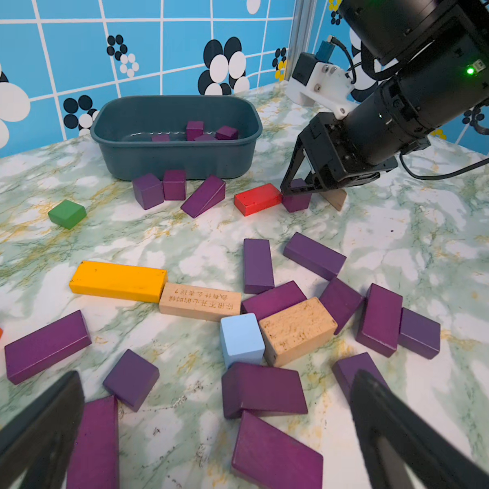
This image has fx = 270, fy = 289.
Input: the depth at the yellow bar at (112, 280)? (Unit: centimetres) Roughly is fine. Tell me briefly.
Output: Close to 27 centimeters.
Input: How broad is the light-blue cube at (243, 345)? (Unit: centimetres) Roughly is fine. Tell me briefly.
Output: It measures about 3 centimeters.
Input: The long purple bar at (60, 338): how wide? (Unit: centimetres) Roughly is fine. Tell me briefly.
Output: Approximately 3 centimeters.
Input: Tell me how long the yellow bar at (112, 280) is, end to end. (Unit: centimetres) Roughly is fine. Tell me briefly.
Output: Probably 9 centimeters.
